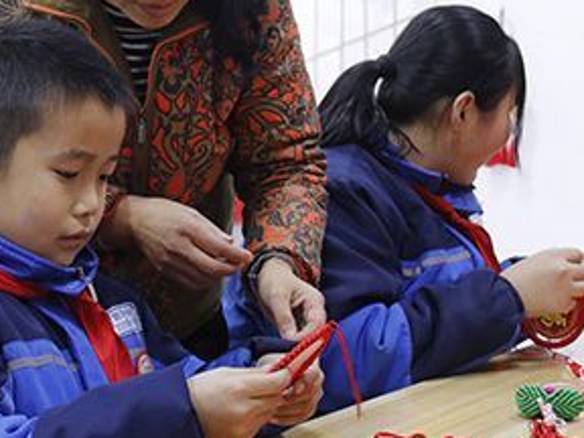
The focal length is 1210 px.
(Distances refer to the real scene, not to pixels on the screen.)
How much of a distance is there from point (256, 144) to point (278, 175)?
4cm

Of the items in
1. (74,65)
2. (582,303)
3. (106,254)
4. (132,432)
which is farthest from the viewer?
(582,303)

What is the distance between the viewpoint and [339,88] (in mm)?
1628

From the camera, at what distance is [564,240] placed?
10.7ft

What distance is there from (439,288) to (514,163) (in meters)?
1.95

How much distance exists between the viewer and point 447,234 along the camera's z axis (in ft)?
5.22

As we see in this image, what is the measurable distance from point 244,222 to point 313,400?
1.34 ft

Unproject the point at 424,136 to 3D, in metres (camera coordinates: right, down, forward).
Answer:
(0.18, -0.11, 1.62)

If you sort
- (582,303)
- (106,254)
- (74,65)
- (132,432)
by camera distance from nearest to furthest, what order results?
(132,432) → (74,65) → (106,254) → (582,303)

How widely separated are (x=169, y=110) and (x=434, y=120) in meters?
0.46

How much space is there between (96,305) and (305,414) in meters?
0.23

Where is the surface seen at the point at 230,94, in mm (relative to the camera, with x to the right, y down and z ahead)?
(-69, -138, 1336)

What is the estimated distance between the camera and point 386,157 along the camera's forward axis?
1590 millimetres

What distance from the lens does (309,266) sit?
1287 millimetres

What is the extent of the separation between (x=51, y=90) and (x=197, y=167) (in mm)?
300

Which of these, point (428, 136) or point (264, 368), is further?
point (428, 136)

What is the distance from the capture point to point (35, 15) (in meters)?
1.20

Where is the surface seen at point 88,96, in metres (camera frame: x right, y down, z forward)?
(-0.18, -0.11, 1.08)

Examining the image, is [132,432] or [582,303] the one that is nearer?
[132,432]

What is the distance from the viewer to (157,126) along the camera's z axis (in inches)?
50.4

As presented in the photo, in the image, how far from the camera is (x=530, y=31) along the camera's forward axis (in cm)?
325

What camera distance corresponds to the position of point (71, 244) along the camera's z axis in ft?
3.52

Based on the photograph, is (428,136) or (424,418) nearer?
(424,418)
